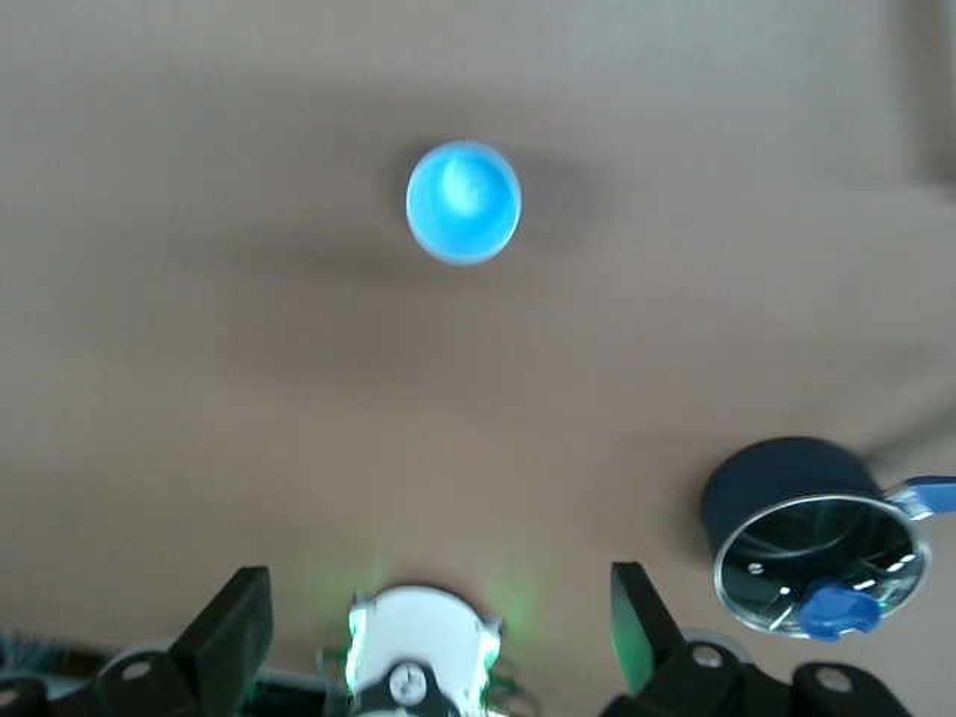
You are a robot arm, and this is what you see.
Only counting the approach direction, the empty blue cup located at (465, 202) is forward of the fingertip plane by 30.4 centimetres.
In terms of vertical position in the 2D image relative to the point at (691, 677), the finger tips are further up.
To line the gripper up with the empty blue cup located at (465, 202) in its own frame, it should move 0.1 centimetres to the right and 14.9 centimetres up.
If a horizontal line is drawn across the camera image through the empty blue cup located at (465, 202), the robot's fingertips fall below it.
